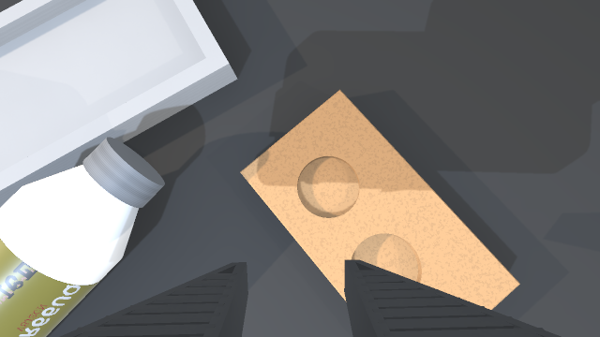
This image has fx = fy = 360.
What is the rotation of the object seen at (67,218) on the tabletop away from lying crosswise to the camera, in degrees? about 47°
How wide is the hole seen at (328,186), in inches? about 1.1 inches
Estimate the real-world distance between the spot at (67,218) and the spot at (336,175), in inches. about 4.2 inches
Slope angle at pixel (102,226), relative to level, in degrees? about 57°
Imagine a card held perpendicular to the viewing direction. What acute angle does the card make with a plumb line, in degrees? about 80°
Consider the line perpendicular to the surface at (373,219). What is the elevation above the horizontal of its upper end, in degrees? about 90°
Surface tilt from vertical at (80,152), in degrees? about 1°
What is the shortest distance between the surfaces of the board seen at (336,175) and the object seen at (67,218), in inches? about 1.3 inches
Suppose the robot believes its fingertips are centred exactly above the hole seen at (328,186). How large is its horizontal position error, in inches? about 1.4 inches
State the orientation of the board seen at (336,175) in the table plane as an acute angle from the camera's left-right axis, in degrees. about 50°
